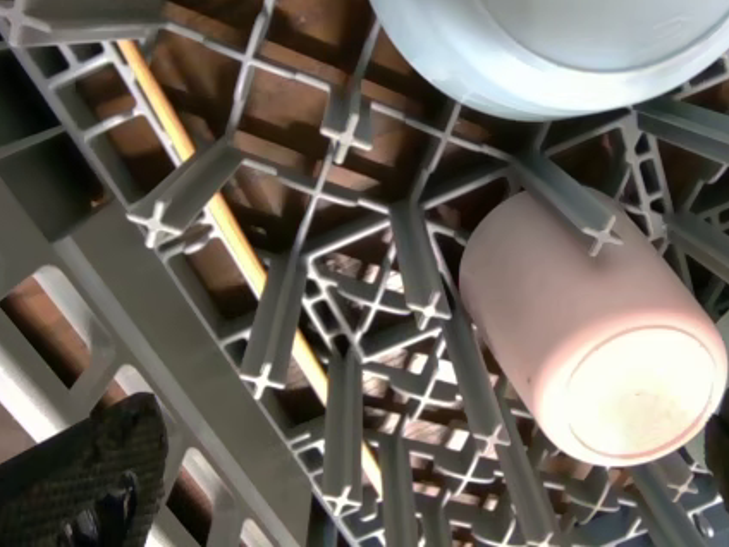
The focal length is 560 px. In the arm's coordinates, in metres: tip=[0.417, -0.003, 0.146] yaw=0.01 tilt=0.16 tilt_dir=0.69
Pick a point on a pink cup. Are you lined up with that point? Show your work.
Pink cup: at (595, 325)
Spot straight below the gripper: (388, 217)
Gap right in the image: about 0.051 m
Gap up in the image: about -0.009 m
Image right, in the arm's axes = (cos(yaw), sin(yaw)) = (cos(0.01), sin(0.01)) = (1.000, 0.010)
Image up, in the arm's axes = (-sin(yaw), cos(yaw)) = (-0.010, 1.000)
Move = gap right * image right + gap up * image up = 0.051 * (1.000, 0.010) + (-0.009) * (-0.010, 1.000) = (0.051, -0.008) m
Target = tip + move = (0.417, -0.003) + (0.051, -0.008) = (0.468, -0.011) m
Length of the move = sqrt(0.051^2 + (-0.008)^2) = 0.052 m
Lined up (within 0.02 m)? 0.052 >= 0.02, so no
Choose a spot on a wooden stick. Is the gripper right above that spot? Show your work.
Wooden stick: at (248, 262)
Spot straight below the gripper: (388, 217)
Gap right in the image: about -0.057 m
Gap up in the image: about -0.019 m
Image right, in the arm's axes = (cos(yaw), sin(yaw)) = (cos(0.01), sin(0.01)) = (1.000, 0.010)
Image up, in the arm's axes = (-sin(yaw), cos(yaw)) = (-0.010, 1.000)
Move = gap right * image right + gap up * image up = -0.057 * (1.000, 0.010) + (-0.019) * (-0.010, 1.000) = (-0.057, -0.020) m
Target = tip + move = (0.417, -0.003) + (-0.057, -0.020) = (0.360, -0.023) m
Length of the move = sqrt((-0.057)^2 + (-0.020)^2) = 0.060 m
Lined up (within 0.02 m)? 0.060 >= 0.02, so no
